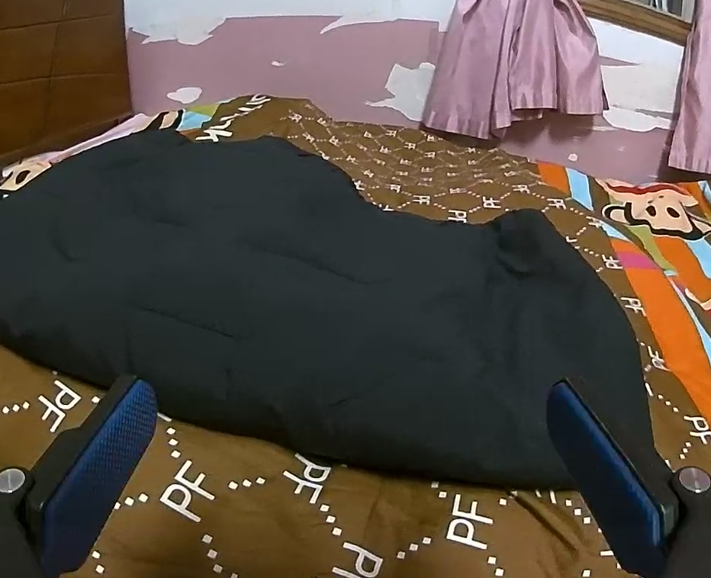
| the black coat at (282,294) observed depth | 10 inches |
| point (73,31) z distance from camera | 38 inches |
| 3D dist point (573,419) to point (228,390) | 8 inches |
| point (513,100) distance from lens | 43 inches |
